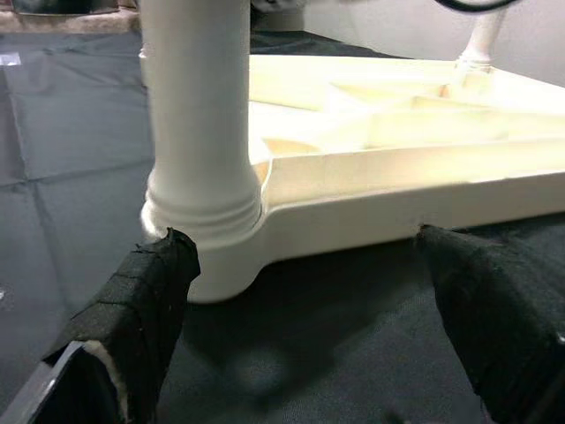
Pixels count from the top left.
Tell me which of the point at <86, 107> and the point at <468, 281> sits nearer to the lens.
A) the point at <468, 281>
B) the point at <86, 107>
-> A
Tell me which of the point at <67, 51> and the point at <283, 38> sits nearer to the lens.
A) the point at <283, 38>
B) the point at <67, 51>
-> B
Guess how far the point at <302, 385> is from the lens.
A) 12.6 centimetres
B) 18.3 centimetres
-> A
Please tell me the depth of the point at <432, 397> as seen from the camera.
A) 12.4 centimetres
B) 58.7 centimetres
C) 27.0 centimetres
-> A
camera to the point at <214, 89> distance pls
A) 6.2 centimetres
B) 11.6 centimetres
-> B
